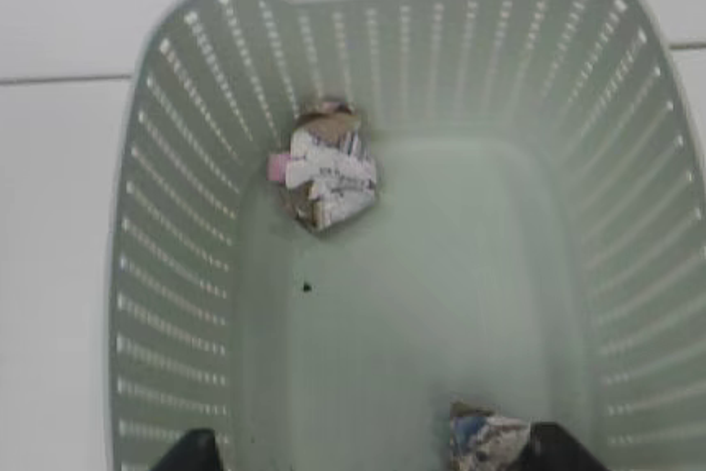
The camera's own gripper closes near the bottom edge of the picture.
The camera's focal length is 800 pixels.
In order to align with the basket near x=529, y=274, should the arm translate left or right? right
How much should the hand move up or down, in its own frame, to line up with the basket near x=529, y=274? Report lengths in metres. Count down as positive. 0.048
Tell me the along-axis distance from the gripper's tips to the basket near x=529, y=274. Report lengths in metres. 0.171
